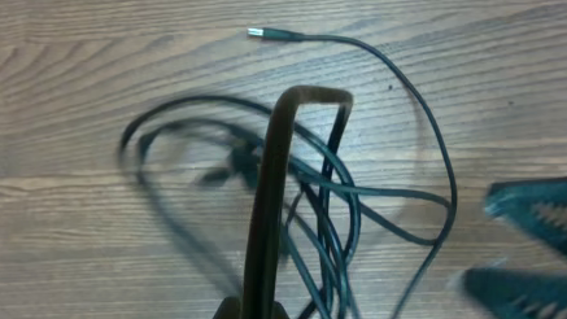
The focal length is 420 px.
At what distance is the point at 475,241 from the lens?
1.257ft

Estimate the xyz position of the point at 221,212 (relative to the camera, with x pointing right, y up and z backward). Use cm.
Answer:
(-5.7, -4.8, -37.8)

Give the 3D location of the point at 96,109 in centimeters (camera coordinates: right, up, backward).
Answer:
(-17.2, 4.6, -37.8)

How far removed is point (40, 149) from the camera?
0.376 metres

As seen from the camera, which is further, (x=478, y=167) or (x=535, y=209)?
(x=478, y=167)

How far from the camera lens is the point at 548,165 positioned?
387mm

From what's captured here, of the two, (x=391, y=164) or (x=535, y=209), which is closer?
(x=535, y=209)

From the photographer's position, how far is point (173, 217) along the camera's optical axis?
1.236ft

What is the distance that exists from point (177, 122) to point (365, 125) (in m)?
0.170

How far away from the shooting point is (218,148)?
0.380 meters

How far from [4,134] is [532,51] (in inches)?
19.17

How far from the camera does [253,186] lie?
1.246 ft

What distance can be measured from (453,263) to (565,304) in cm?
22.8

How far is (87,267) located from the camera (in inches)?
14.68

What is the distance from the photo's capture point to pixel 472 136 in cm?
38.6

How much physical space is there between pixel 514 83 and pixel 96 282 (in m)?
0.418

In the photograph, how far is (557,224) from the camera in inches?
9.48

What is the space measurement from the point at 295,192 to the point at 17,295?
10.78 inches

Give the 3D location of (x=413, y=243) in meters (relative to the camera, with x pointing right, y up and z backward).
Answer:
(0.115, -0.075, -0.382)

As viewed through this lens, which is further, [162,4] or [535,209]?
[162,4]

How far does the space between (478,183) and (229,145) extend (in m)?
0.225
